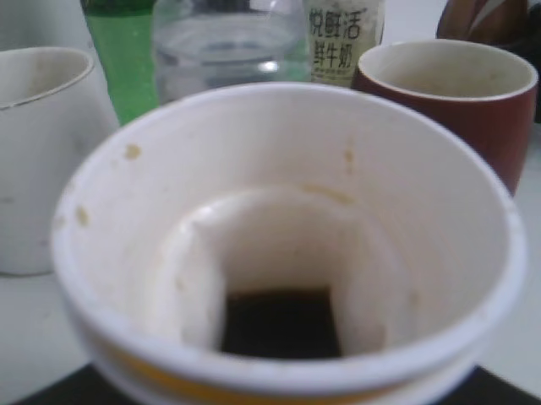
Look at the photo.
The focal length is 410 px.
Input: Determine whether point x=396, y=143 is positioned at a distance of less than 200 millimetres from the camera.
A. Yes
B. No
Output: A
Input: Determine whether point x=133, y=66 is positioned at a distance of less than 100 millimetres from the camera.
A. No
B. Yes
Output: A
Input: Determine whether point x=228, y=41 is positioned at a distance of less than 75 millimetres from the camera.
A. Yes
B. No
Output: B
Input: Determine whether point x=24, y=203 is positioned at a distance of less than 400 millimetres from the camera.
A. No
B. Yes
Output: B
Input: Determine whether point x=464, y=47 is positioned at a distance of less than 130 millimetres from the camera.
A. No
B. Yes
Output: A
